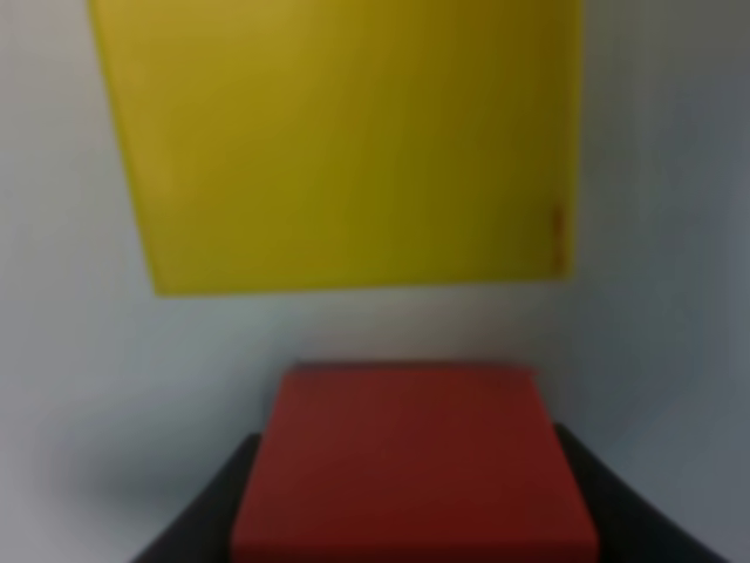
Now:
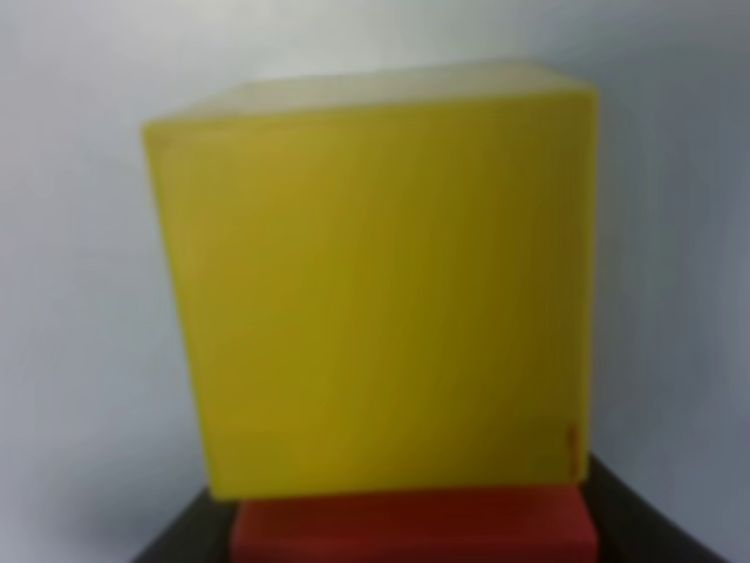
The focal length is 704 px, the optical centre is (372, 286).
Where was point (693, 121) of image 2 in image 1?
out of view
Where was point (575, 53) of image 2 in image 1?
out of view
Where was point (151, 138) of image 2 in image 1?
out of view
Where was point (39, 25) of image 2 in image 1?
out of view
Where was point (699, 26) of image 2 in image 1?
out of view
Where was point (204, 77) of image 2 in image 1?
out of view
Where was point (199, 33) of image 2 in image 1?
out of view
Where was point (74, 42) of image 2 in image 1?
out of view
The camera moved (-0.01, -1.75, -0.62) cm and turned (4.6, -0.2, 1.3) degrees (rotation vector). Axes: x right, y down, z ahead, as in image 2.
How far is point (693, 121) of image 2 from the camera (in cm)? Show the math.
Same point in image 1: out of view, so can't triangulate
Depth ≈ 12.4 cm
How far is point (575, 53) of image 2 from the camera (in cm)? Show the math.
Same point in image 1: out of view, so can't triangulate
Depth ≈ 12.1 cm
